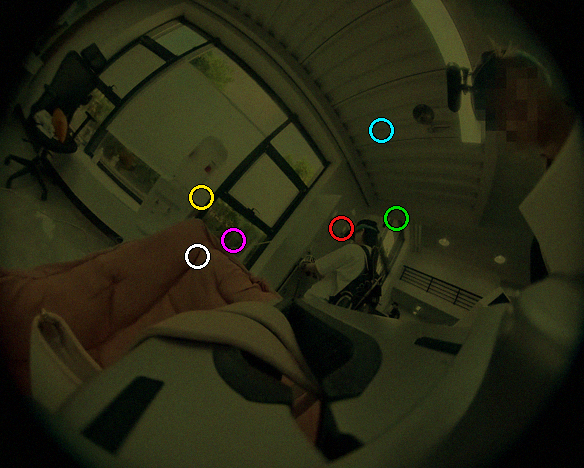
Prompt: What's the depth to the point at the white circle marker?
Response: 0.4 metres.

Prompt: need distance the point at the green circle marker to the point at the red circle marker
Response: 1.5 metres.

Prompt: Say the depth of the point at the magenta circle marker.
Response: 1.8 metres.

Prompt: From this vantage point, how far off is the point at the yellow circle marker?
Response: 1.4 metres.

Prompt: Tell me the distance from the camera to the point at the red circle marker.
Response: 1.7 metres.

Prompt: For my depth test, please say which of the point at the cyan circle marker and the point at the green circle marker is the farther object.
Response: The point at the green circle marker.

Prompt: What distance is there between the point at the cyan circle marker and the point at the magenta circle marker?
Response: 2.5 metres.

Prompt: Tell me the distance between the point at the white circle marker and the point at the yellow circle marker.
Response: 1.4 metres.

